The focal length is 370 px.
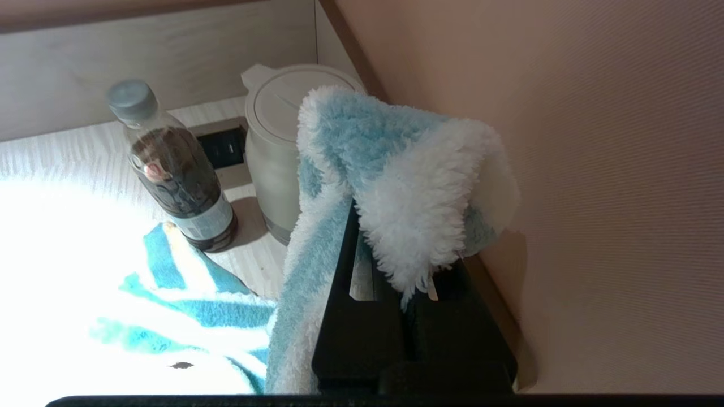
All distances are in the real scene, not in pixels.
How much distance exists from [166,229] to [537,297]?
0.43 m

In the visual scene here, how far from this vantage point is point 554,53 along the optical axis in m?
0.18

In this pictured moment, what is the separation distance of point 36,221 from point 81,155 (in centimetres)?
11.2

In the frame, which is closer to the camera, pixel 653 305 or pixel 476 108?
pixel 653 305

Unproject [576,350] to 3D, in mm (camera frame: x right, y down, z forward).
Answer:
(138, 94, 232)

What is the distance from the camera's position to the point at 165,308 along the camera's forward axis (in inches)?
15.89

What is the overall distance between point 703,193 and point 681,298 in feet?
0.17

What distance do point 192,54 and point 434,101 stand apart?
38.8 cm

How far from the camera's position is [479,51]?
0.778 ft

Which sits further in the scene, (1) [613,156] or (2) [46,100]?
(2) [46,100]

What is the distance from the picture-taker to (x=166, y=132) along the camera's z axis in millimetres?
306

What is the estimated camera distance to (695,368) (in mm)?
163

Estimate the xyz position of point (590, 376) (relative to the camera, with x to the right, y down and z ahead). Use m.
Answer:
(0.144, 0.108, 0.226)

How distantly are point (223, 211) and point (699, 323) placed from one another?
40.3 centimetres

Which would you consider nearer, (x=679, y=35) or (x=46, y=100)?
(x=679, y=35)

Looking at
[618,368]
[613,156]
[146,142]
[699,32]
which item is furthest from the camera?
[146,142]

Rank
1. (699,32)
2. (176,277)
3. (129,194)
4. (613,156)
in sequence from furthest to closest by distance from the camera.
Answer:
1. (129,194)
2. (176,277)
3. (613,156)
4. (699,32)

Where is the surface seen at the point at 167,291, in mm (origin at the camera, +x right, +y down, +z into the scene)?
(-215, 96, 402)

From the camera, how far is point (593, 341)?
0.22 m

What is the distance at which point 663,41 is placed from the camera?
0.14m

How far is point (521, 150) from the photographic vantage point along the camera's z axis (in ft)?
0.74

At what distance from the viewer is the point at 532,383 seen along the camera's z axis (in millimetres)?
282

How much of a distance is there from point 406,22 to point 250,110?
16.0 centimetres
